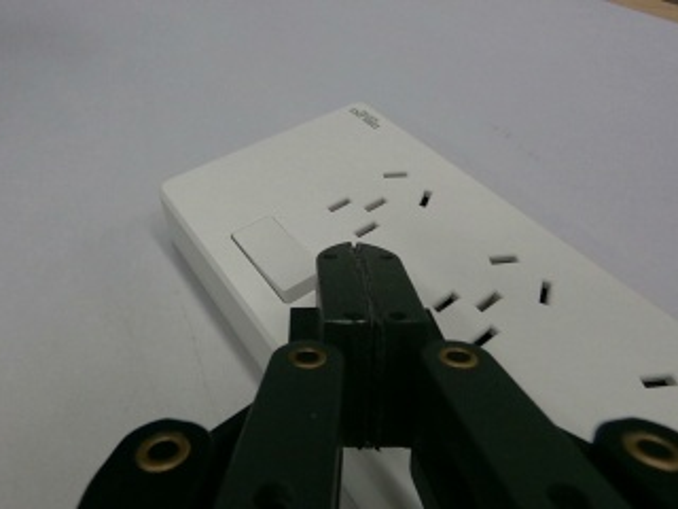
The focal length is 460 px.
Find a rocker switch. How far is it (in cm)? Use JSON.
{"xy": [276, 255], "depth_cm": 12.4}
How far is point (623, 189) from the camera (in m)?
0.178
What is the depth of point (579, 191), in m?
0.177
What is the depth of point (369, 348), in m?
0.076
